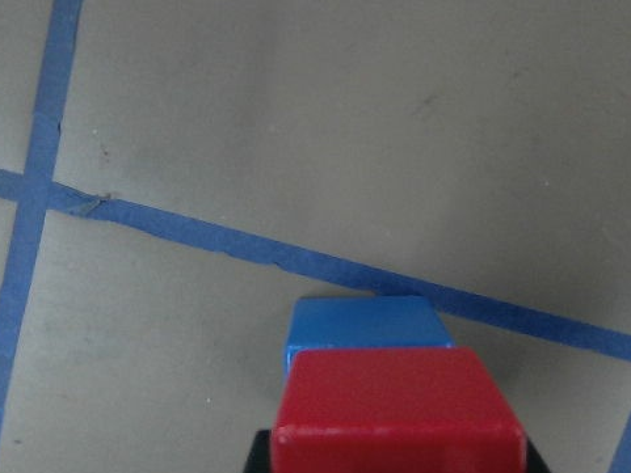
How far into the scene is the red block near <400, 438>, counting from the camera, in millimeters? 122 mm
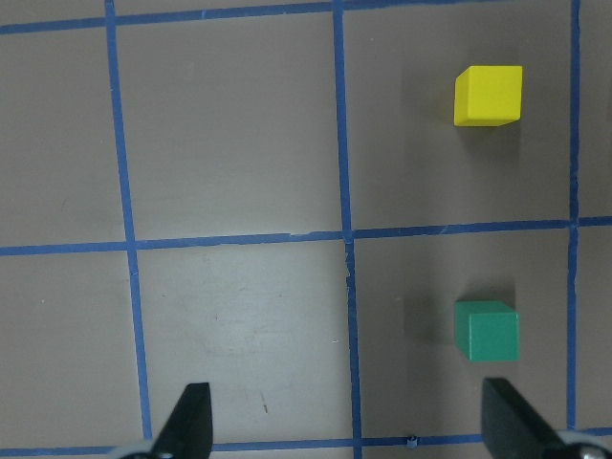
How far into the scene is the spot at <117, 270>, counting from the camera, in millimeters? 492 mm
